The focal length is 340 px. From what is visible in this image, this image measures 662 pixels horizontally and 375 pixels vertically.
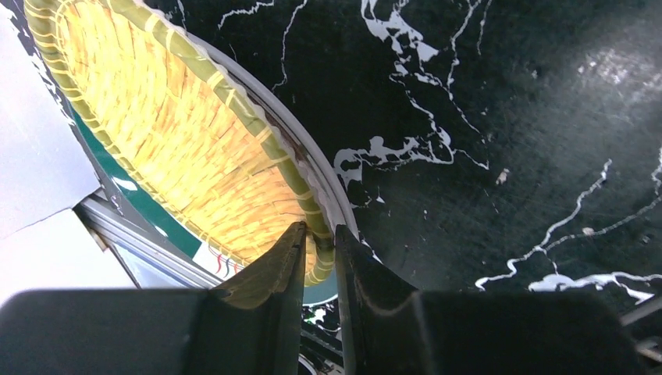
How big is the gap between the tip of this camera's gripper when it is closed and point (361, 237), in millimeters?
49

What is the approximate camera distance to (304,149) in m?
0.132

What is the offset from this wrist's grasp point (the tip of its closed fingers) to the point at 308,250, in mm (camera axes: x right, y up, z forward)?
(-5, -9, 5)

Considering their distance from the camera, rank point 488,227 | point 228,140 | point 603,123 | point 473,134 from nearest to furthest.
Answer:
1. point 603,123
2. point 473,134
3. point 488,227
4. point 228,140

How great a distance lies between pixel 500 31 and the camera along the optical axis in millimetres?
98

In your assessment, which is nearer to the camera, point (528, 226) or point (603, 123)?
point (603, 123)

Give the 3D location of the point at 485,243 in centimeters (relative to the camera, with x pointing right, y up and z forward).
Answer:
(7.3, -2.4, 15.2)

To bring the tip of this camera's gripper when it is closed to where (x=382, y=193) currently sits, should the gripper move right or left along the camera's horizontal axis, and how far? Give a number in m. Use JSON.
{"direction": "right", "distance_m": 0.030}

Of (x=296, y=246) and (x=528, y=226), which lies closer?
(x=296, y=246)

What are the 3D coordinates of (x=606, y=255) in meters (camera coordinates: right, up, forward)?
(0.108, -0.025, 0.128)

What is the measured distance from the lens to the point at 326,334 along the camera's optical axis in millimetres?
313

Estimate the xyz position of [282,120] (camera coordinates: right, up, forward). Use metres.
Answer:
(-0.016, 0.027, 0.128)

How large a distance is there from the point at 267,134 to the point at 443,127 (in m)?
0.065

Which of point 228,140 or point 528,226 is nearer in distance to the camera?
point 528,226

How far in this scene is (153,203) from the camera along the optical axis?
0.237 m

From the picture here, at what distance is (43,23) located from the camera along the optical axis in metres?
0.146

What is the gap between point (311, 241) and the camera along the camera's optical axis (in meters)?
0.149

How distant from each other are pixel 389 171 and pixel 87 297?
0.429 feet

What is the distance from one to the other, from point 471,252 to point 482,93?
0.264 ft

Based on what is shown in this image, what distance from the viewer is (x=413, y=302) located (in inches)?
1.31

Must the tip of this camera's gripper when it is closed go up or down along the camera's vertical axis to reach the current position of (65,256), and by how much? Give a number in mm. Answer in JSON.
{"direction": "down", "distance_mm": 68}

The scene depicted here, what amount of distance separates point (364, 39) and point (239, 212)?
0.377 ft

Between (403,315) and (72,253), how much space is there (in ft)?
1.754

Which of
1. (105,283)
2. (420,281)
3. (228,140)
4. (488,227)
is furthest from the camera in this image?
(105,283)

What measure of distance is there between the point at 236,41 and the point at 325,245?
96 millimetres

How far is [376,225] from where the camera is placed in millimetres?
180

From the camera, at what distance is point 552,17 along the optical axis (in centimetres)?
9.0
